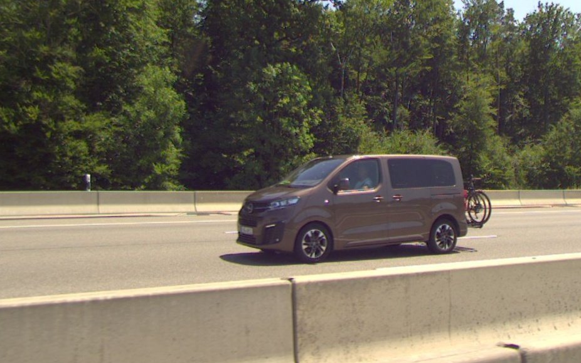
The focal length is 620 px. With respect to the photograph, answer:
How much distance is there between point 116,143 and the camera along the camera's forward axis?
134 ft

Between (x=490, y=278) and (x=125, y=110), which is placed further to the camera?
(x=125, y=110)

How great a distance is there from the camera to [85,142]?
1578 inches

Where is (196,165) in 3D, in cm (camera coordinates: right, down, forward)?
(-747, -123, 4976)

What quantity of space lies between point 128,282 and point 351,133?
145 ft

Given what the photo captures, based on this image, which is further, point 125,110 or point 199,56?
point 199,56

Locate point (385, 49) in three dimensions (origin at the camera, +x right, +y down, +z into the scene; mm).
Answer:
(11370, -15135, 72587)

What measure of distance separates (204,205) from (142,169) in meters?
19.6

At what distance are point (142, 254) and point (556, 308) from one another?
784 cm

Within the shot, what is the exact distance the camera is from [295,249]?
11.7 meters

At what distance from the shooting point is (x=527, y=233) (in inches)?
586

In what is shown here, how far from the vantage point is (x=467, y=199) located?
12150mm

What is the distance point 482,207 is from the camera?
12.4m

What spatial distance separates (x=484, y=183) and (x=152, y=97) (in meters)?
32.7

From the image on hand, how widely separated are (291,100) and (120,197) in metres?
25.0

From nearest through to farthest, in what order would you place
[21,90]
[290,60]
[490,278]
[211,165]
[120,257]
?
[490,278], [120,257], [21,90], [211,165], [290,60]

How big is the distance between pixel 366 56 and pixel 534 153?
23.2 metres

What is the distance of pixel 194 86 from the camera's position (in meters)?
58.1

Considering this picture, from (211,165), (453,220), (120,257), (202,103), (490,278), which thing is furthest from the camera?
(202,103)

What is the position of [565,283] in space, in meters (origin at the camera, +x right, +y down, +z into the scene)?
(2.26, 0.81, 4.97)

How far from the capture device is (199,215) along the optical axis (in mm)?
20158

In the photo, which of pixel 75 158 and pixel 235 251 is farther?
pixel 75 158

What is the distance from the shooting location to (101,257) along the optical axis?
1060 centimetres
